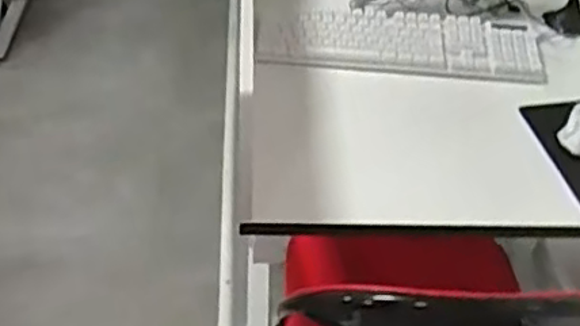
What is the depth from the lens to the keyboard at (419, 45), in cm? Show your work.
Edges: (257, 31), (540, 53)
Real size across the view ≈ 40.6 cm
Apparent size = √((540 − 257)² + (53 − 31)²) = 284 px
Focal length ≈ 770 px
Distance = focal length × real size ÷ apparent size = 770 × 40.6 ÷ 284 = 110.1 cm
